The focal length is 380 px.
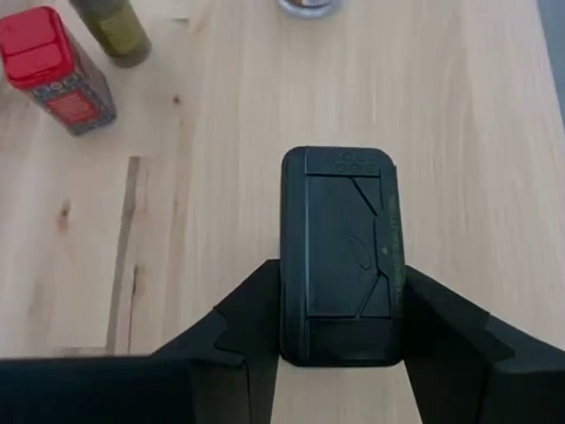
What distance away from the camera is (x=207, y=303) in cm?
17.4

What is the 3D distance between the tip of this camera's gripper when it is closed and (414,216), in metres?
0.09

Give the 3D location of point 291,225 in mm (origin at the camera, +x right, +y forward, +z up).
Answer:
(2, 97, -3)

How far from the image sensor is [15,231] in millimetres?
340

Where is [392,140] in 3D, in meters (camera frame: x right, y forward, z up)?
(0.057, 0.195, 0.037)

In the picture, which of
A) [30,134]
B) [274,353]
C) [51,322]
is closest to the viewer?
[274,353]

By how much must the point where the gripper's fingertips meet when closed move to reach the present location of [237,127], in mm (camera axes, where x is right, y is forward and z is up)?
(-40, 91, 63)

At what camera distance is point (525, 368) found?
0.05 m

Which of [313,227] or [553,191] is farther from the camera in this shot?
[553,191]

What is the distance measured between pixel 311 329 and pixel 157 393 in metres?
0.06

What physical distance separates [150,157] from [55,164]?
3.35 inches

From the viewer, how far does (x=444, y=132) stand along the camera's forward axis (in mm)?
195

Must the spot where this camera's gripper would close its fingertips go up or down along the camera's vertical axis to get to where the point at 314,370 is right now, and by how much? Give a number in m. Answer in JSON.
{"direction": "down", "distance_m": 0.049}

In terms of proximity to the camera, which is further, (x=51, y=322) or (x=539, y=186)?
(x=51, y=322)

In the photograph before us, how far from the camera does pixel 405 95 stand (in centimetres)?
20.2

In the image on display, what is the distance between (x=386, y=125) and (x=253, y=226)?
3.42 inches

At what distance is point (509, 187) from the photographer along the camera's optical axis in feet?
0.61

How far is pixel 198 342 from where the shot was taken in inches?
2.48

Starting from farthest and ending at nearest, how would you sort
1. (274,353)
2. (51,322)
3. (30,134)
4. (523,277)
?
1. (30,134)
2. (51,322)
3. (523,277)
4. (274,353)

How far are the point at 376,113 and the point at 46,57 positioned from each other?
0.25m

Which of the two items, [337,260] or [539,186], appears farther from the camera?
[539,186]

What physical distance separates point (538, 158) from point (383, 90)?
0.09 metres

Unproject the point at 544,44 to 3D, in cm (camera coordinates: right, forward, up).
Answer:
(15.1, 21.0, 9.6)

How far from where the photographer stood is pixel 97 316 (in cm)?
31.7

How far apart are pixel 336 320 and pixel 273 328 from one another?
0.052ft

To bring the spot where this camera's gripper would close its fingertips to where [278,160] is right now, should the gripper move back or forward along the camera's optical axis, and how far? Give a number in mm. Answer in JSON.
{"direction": "forward", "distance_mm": 85}

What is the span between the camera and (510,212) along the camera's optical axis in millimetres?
182
